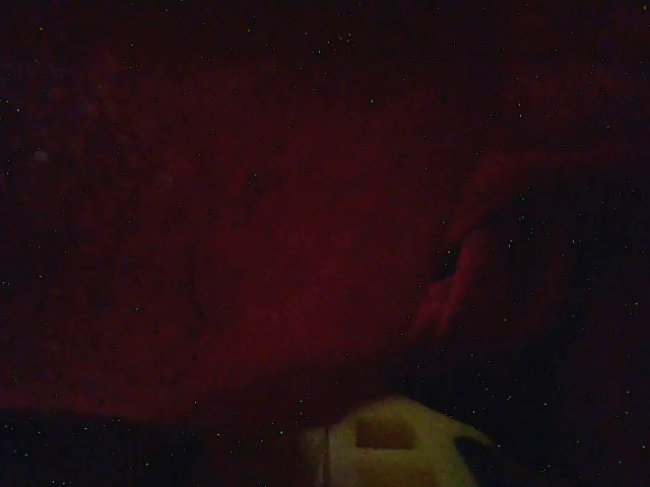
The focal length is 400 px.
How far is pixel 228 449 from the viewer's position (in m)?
0.06

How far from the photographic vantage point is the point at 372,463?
59mm

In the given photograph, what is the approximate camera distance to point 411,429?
0.07 m

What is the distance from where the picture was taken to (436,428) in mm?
66

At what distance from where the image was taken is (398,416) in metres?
0.07
